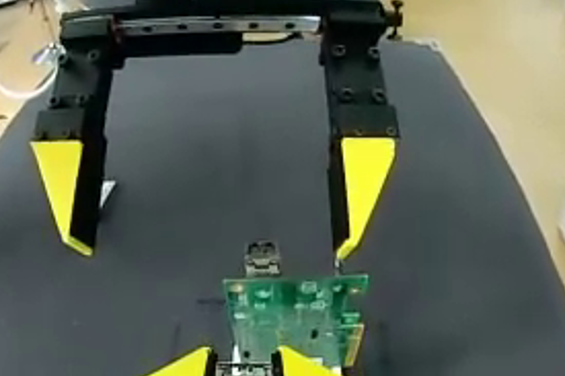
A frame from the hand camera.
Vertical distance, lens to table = 29.8 centimeters.
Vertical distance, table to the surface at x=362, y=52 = 22.7 centimeters.
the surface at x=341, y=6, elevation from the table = 24.1 centimeters.
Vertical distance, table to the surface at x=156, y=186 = 0.0 centimeters.
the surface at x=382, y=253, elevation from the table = 0.0 centimeters.
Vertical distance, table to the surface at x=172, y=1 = 24.5 centimeters.
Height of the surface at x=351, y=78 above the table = 22.2 centimeters.
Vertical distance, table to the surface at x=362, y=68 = 22.4 centimeters.
